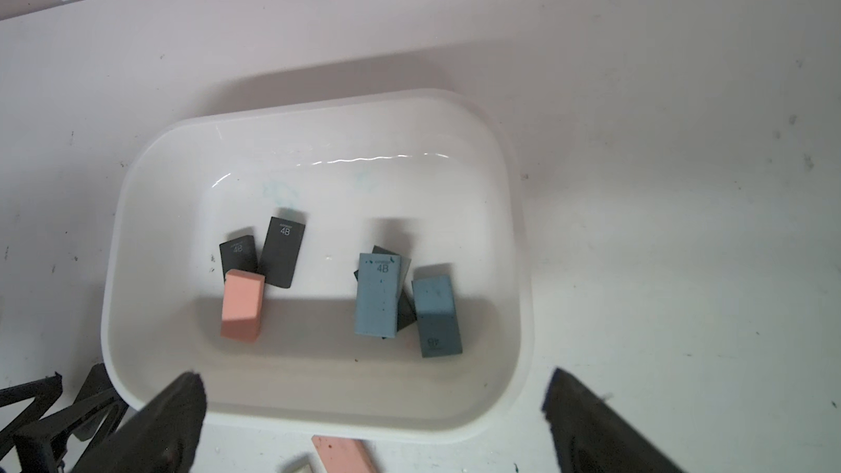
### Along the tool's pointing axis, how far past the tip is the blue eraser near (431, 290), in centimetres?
About 11cm

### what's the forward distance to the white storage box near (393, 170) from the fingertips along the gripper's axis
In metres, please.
About 0.17m

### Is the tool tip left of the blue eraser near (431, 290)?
Yes

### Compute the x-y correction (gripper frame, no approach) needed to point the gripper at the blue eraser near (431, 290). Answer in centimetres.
Right 4cm, down 7cm

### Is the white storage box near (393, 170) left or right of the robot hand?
Right

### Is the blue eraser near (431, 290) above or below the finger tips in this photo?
Above

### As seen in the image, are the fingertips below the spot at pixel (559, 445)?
No

